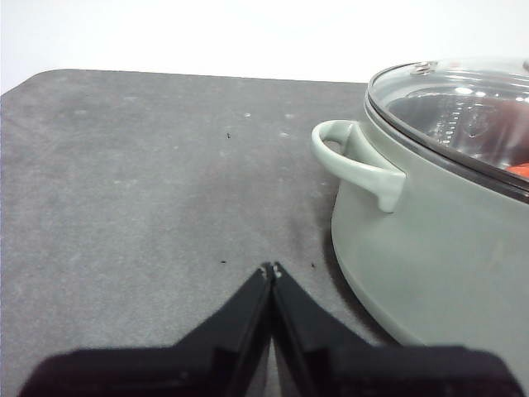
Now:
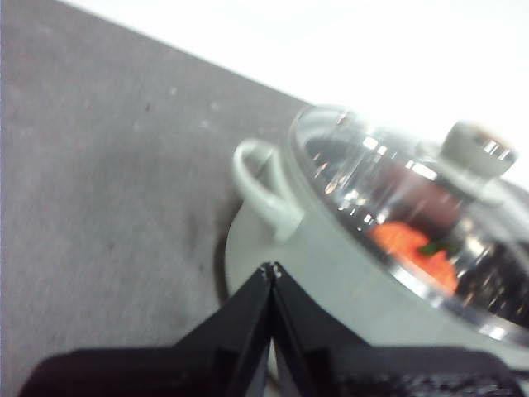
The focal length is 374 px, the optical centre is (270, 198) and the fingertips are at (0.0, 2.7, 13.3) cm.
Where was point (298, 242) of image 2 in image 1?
[409, 204]
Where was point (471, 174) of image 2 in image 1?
out of view
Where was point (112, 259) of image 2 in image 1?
[227, 273]
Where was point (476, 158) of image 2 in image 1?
out of view
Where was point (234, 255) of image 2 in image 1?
[342, 243]
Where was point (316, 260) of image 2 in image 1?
[437, 218]
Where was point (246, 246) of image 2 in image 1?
[352, 229]
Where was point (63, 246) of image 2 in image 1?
[181, 271]
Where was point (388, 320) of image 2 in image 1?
out of view
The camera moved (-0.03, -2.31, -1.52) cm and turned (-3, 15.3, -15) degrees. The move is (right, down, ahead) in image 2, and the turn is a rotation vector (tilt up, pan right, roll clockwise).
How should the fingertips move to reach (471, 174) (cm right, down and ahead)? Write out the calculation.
Match in image 1: out of view, so can't triangulate
Depth by eye ≈ 25.1 cm
Right of the camera = (x − centre x) × depth / focal length = (471 − 270) × 25.1 / 374 = 13.5 cm
Down from the camera = (y − centre y) × depth / focal length = (174 − 198) × 25.1 / 374 = -1.6 cm
Offset = (right, down, depth) − fingertips = (13.5, -1.6, 25.1) − (0.0, 2.7, 13.3) = (13.5, -4.3, 11.8) cm
Would closing now pinch that exact spot? no
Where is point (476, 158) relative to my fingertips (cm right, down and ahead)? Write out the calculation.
Match in image 1: out of view, so can't triangulate
Depth by eye ≈ 24.7 cm
Right of the camera = (x − centre x) × depth / focal length = (476 − 270) × 24.7 / 374 = 13.6 cm
Down from the camera = (y − centre y) × depth / focal length = (158 − 198) × 24.7 / 374 = -2.6 cm
Offset = (right, down, depth) − fingertips = (13.6, -2.6, 24.7) − (0.0, 2.7, 13.3) = (13.6, -5.3, 11.4) cm
Would closing now pinch that exact spot? no
